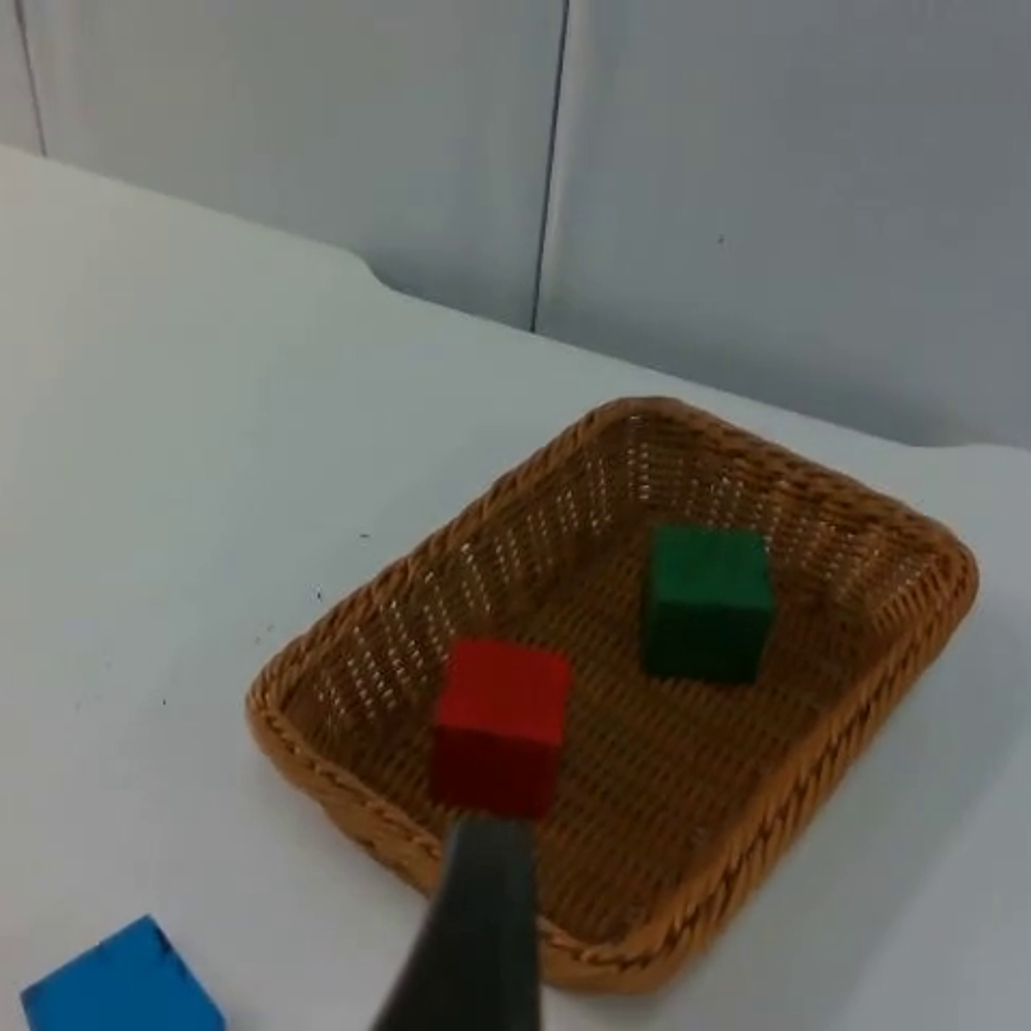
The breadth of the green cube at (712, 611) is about five centimetres.
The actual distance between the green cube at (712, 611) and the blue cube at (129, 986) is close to twenty-eight centimetres.
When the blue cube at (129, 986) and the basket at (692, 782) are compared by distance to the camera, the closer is the blue cube.
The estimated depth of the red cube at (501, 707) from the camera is fifty-one centimetres.
